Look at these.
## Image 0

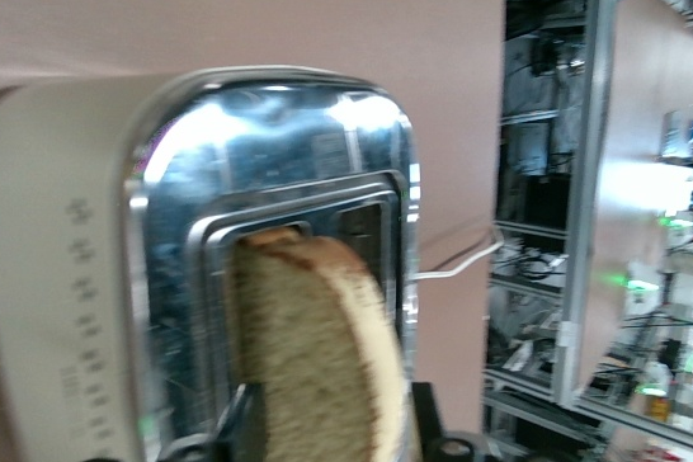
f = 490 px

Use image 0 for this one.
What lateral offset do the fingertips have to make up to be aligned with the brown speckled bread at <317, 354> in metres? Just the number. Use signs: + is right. -0.008
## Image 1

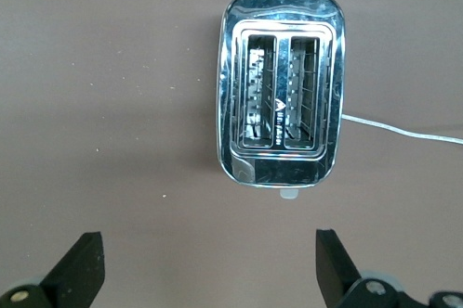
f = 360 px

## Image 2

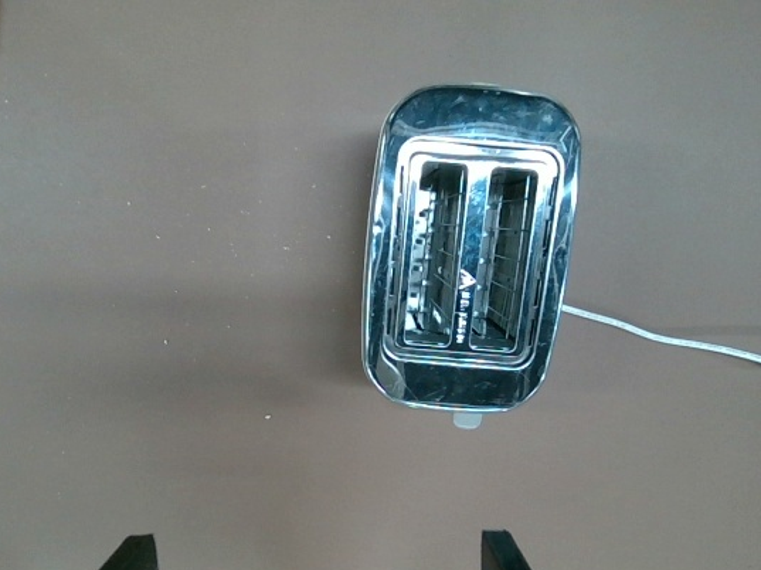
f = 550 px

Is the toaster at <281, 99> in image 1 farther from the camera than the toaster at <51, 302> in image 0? yes
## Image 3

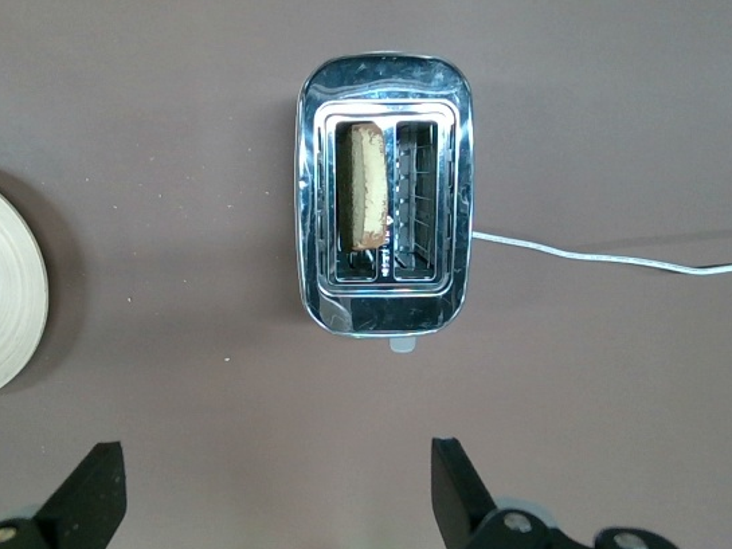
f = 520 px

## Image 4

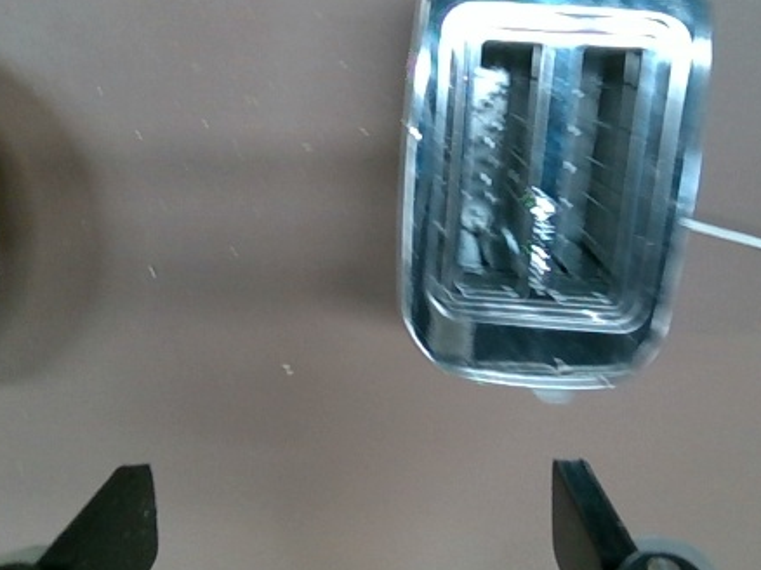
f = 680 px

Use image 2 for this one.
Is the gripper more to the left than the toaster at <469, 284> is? yes
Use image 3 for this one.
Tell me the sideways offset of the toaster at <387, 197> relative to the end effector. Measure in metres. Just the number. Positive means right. +0.077
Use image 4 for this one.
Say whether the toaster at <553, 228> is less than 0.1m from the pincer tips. no
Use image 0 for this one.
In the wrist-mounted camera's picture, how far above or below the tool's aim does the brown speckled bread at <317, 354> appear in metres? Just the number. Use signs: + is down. -0.013
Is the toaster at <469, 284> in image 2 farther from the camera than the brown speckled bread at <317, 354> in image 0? yes
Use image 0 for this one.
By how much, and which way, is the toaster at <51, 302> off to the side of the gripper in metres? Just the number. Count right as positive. -0.112
